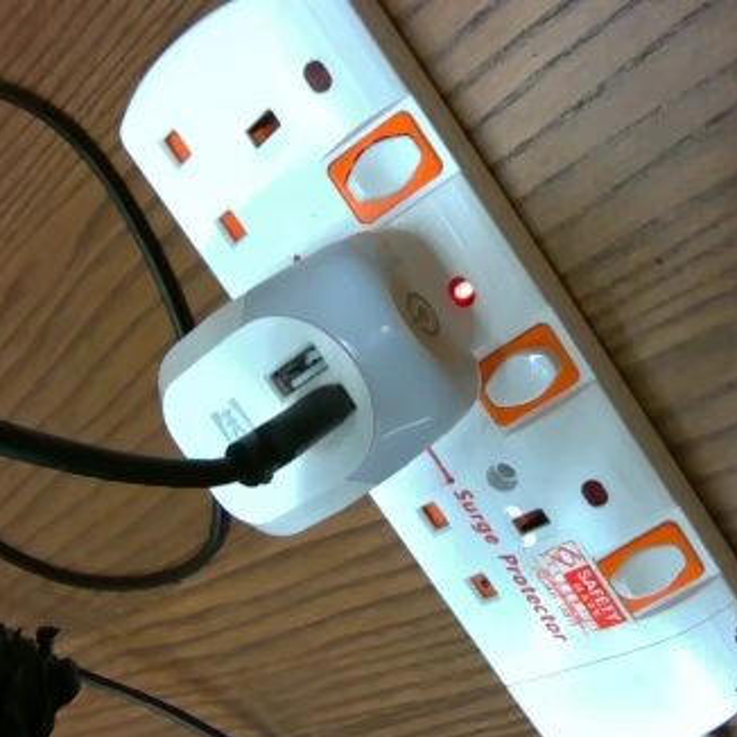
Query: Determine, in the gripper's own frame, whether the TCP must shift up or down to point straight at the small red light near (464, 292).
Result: It's up in the gripper's frame.
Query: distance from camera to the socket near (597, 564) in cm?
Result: The depth is 17.2 cm.
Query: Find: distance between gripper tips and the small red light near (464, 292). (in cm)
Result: I'd put it at 8.9 cm.
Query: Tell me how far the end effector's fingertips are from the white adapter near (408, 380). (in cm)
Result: approx 5.7 cm
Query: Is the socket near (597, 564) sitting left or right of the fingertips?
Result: Going by the photo, right.
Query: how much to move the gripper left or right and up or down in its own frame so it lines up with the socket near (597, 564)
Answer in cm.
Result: The gripper should go 4.4 cm right and 3.5 cm down.
